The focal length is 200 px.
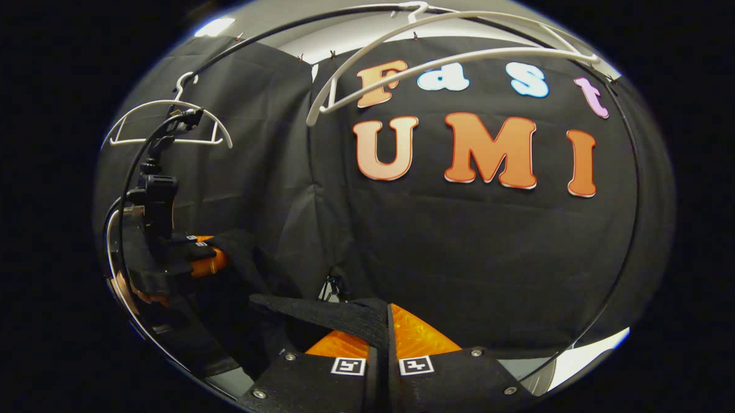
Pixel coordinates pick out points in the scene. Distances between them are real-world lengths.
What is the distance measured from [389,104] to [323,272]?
1.12 meters

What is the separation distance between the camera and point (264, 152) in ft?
3.18

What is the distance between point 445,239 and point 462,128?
52.4 cm

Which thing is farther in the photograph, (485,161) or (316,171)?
(316,171)

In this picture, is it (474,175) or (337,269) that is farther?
(337,269)

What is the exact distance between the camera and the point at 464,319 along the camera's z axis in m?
0.76

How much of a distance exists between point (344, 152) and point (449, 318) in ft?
3.70

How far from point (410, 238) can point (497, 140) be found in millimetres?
608

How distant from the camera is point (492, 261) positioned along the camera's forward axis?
2.187ft

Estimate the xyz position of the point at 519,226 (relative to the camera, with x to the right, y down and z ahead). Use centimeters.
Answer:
(59.0, 8.5, 59.5)

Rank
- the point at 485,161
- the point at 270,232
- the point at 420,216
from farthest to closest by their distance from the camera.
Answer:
the point at 270,232 → the point at 420,216 → the point at 485,161

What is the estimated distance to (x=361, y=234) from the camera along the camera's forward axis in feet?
3.25

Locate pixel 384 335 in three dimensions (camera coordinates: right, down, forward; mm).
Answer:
(8, 79, 85)

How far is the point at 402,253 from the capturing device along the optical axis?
88.1 centimetres

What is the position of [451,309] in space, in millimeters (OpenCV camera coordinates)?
(411, 583, 787)

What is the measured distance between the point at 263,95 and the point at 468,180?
4.131 ft

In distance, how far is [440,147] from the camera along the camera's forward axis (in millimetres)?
727

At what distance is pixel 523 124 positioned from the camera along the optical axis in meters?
0.52

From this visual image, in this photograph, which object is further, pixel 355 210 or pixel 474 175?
pixel 355 210

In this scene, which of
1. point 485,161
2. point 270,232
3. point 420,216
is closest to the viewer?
point 485,161

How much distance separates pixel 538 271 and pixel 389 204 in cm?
77.8

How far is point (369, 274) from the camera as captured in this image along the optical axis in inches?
39.53

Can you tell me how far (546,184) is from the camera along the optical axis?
0.51 meters
